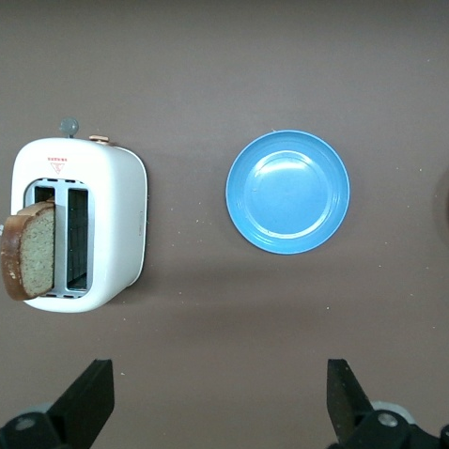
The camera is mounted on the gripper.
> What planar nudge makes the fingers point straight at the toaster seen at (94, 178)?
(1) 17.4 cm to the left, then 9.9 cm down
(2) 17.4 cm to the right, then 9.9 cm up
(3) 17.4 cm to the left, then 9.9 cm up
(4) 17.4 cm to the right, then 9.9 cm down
(3)
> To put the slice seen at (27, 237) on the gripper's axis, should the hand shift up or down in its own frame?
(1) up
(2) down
(1)
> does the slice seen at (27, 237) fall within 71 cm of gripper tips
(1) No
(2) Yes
(2)
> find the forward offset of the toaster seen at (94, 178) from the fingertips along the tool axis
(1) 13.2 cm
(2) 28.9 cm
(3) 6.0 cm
(2)
